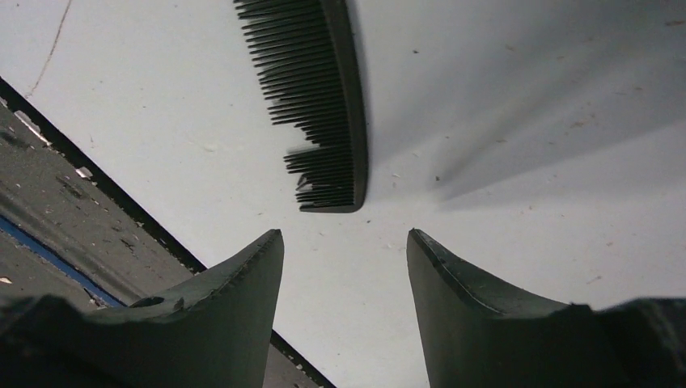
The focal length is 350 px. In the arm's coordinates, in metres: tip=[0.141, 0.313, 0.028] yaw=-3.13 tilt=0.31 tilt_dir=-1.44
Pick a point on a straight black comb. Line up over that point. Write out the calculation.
Straight black comb: pixel (298, 32)
Going straight down, the gripper lands at: (346, 213)
Offset right in the picture ~ -0.015 m
Offset up in the picture ~ 0.078 m
Picture right, in the arm's axes = (cos(yaw), sin(yaw)) = (cos(-3.13), sin(-3.13)) = (-1.000, -0.012)
Picture up, in the arm's axes = (-sin(yaw), cos(yaw)) = (0.012, -1.000)
Move = offset right * picture right + offset up * picture up = -0.015 * (-1.000, -0.012) + 0.078 * (0.012, -1.000) = (0.016, -0.078) m
New position = tip + move = (0.141, 0.313) + (0.016, -0.078) = (0.157, 0.235) m
Length of the move = sqrt(0.016**2 + (-0.078)**2) = 0.080 m
Lined up before moving (within 0.02 m)? 0.080 >= 0.02, so no
